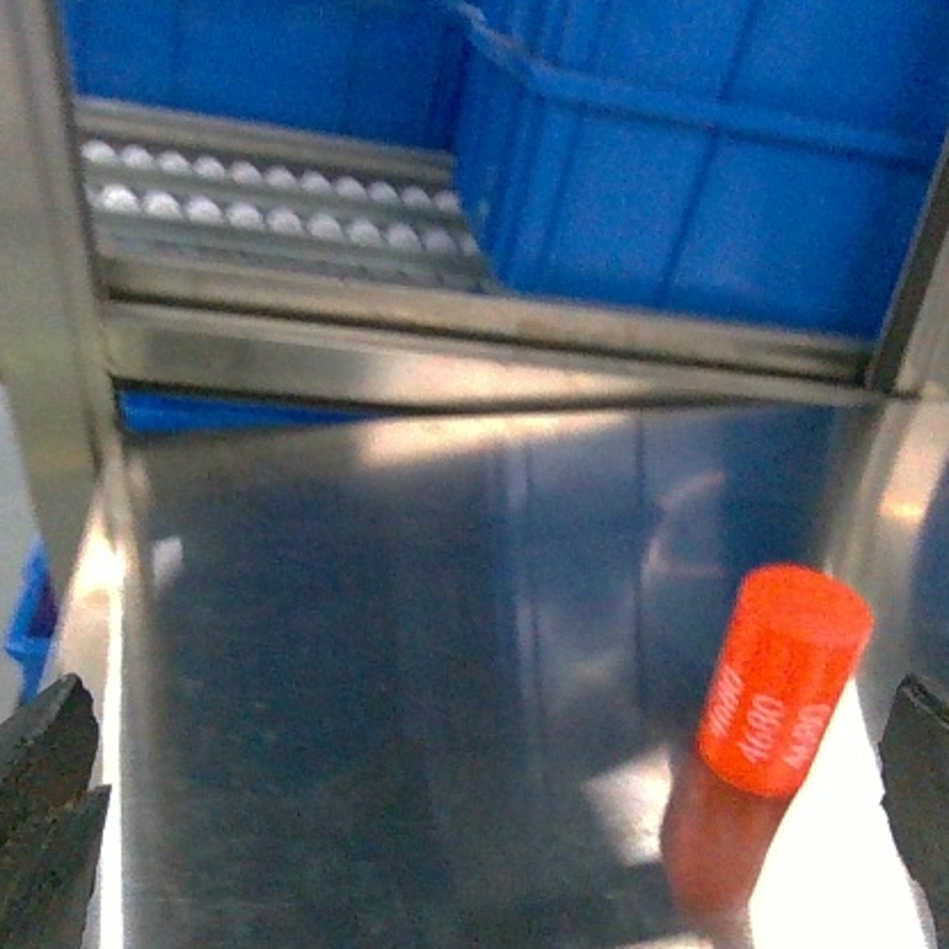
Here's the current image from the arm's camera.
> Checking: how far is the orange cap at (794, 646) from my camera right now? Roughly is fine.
Looks like 13 in.
